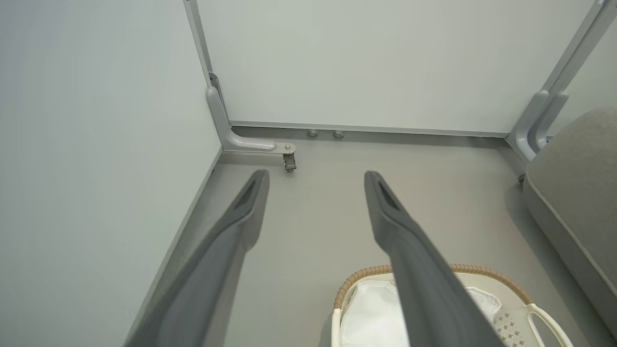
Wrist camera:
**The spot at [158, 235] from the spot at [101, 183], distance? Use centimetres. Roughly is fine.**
16

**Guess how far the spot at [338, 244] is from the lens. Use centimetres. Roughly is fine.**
57

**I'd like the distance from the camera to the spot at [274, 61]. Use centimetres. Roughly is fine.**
63

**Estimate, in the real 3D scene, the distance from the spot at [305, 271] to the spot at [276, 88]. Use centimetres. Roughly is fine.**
49

